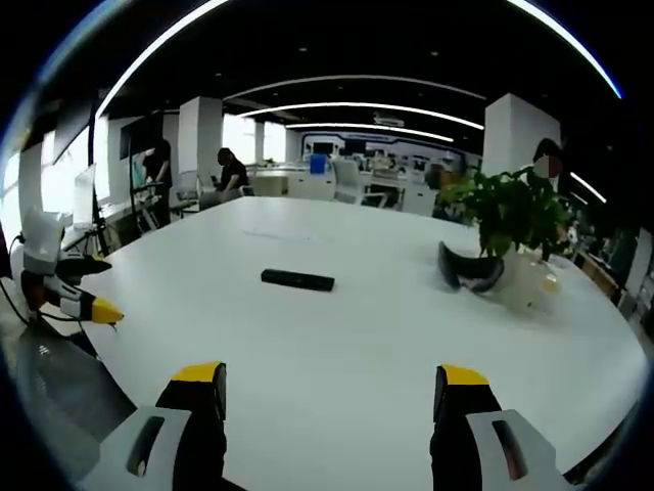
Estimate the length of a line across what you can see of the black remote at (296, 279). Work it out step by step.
Real size ~ 14.9 cm
Edge pixels: (261, 275), (333, 285)
Size in the image = sqrt((333 - 261)**2 + (285 - 275)**2) = 73 px
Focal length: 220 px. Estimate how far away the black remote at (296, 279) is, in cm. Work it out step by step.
Distance from the camera = focal length * real size / size in the image = 220 * 14.9 / 73 = 44.9 cm
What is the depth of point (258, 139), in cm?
476.6
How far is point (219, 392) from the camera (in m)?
0.077
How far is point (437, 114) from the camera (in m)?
3.421
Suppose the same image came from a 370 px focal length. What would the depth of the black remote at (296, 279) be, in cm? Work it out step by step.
Distance from the camera = focal length * real size / size in the image = 370 * 14.9 / 73 = 75.5 cm
